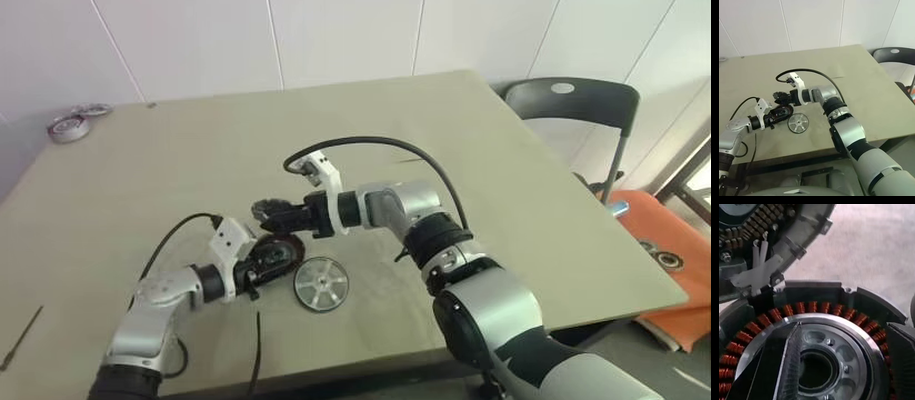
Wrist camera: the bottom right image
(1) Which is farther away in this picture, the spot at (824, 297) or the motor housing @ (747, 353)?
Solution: spot at (824, 297)
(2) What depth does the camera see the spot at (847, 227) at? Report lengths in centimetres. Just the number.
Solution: 21.2
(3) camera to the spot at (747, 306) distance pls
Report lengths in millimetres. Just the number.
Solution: 111
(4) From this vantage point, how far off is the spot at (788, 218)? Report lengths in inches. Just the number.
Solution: 4.0
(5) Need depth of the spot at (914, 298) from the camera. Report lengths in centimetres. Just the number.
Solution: 11.5
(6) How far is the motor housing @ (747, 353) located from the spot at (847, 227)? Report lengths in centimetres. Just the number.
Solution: 15.0
